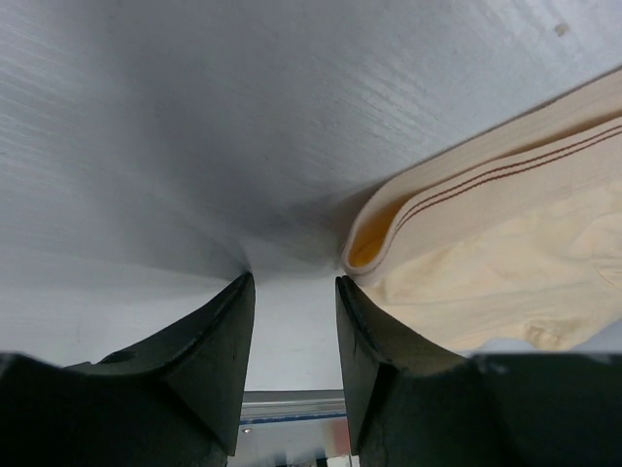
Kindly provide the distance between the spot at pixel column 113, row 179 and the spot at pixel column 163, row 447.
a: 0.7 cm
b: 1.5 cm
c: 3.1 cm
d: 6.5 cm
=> d
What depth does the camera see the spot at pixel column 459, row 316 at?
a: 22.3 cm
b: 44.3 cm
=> a
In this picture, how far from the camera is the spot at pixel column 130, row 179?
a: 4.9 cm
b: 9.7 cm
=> b
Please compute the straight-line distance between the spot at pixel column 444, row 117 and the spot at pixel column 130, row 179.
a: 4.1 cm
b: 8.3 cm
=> b
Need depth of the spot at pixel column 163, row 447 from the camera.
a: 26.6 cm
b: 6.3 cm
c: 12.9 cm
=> b
